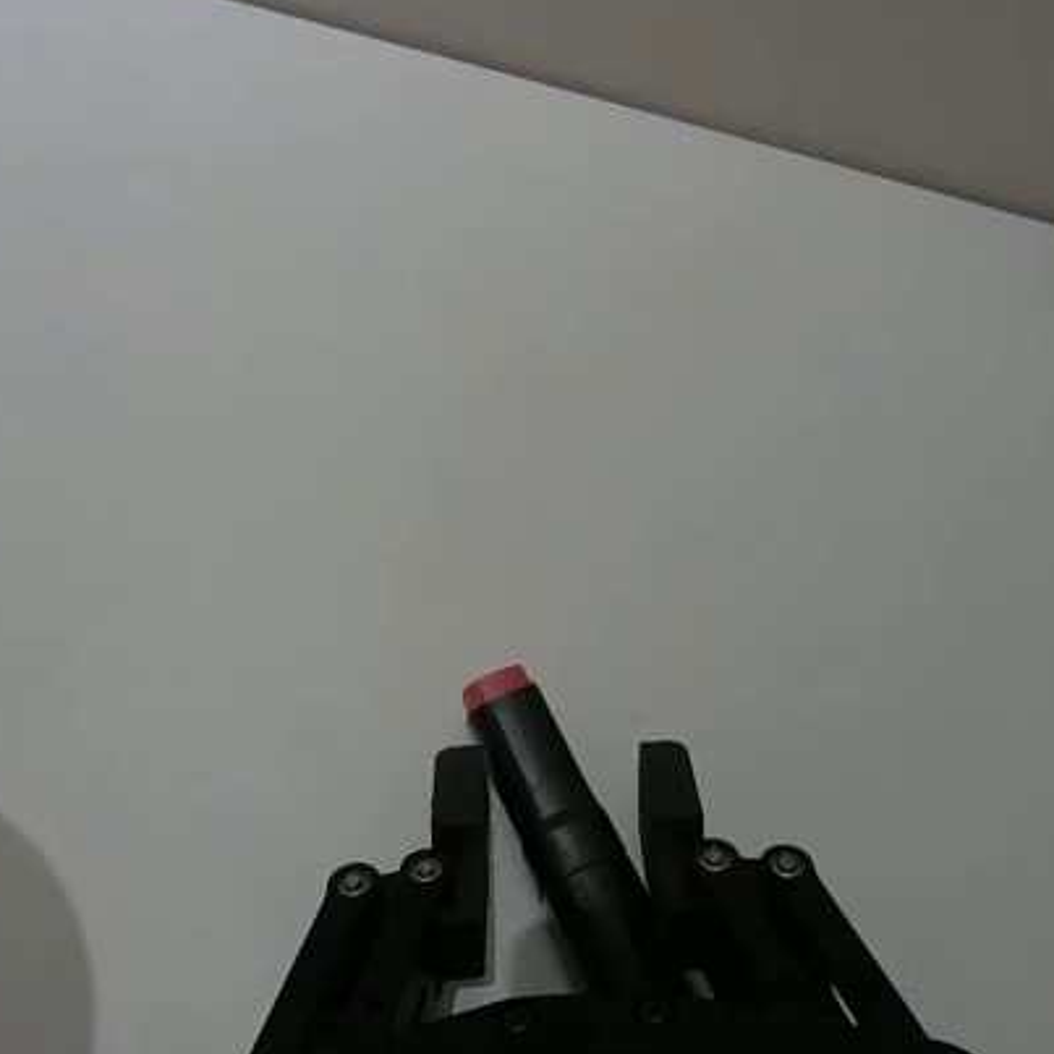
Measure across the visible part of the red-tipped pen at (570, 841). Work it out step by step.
Real span ≈ 1.5 cm
Opposite edges: (526, 861), (612, 824)
Apparent span = √((612 - 526)² + (861 - 824)²) = 94 px
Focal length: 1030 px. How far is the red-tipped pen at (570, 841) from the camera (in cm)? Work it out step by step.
Distance from the camera = focal length · real span / apparent span = 1030 · 1.5 / 94 = 16.4 cm
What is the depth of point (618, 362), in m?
0.24
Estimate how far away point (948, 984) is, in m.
0.18
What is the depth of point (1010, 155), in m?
0.28
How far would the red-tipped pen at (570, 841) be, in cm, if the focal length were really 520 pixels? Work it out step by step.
Distance from the camera = focal length · real span / apparent span = 520 · 1.5 / 94 = 8.3 cm
